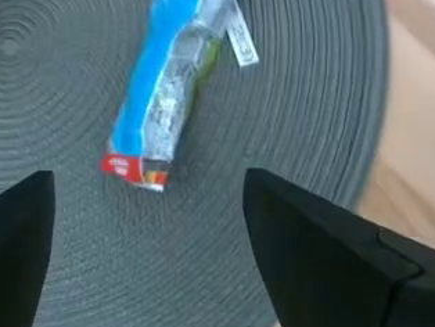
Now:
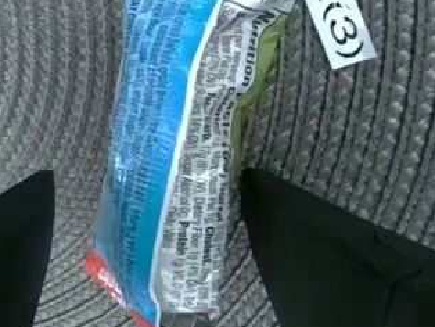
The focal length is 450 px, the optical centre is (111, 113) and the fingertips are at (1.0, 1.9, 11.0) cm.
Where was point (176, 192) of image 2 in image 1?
[161, 92]
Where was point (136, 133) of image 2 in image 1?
[147, 69]
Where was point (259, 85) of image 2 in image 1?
[206, 70]
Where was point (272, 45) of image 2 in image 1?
[211, 47]
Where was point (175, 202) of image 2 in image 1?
[159, 97]
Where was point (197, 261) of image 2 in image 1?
[165, 128]
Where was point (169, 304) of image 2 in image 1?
[148, 152]
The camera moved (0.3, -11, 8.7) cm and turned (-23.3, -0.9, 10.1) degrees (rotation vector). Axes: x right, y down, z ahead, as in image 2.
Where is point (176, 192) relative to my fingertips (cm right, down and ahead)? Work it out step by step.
In image 1: (161, 92)
Lens distortion: small
With the camera's turn undone = (161, 92) rotated by (23.3, 0.9, -10.1) degrees = (152, -116)
Disparity in y = -116 − 192 = -308 px
Pixels from centre = -116 − 113 = -229 px
Depth = (focal length × move down − pixels from centre × move ahead) ÷ disparity = (450 × (-11) − (-229) × 8.7) ÷ (-308) = (-4950 − (-1992.3)) ÷ (-308) = -2957.7 ÷ (-308) = 9.6 cm
Right of the camera = (x − centre x) × depth ÷ focal length = (176 − 111) × 9.6 ÷ 450 = 1.4 cm
Down from the camera = (y − centre y) × depth ÷ focal length = (192 − 113) × 9.6 ÷ 450 = 1.7 cm
From the fingertips = (right, down, depth) − fingertips = (1.4, 1.7, 9.6) − (1.0, 1.9, 11.0) = (0.4, -0.2, -1.4) cm
Would the fingertips close on that exact spot? yes
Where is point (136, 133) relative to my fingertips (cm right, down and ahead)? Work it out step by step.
In image 1: (147, 69)
Lens distortion: small
With the camera's turn undone = (147, 69) rotated by (23.3, 0.9, -10.1) degrees = (132, -142)
Disparity in y = -142 − 133 = -275 px
Pixels from centre = -142 − 113 = -255 px
Depth = (focal length × move down − pixels from centre × move ahead) ÷ disparity = (450 × (-11) − (-255) × 8.7) ÷ (-275) = (-4950 − (-2218.5)) ÷ (-275) = -2731.5 ÷ (-275) = 9.9 cm
Right of the camera = (x − centre x) × depth ÷ focal length = (136 − 111) × 9.9 ÷ 450 = 0.6 cm
Down from the camera = (y − centre y) × depth ÷ focal length = (133 − 113) × 9.9 ÷ 450 = 0.4 cm
From the fingertips = (right, down, depth) − fingertips = (0.6, 0.4, 9.9) − (1.0, 1.9, 11.0) = (-0.4, -1.5, -1.1) cm
Would the fingertips close on that exact spot? maybe
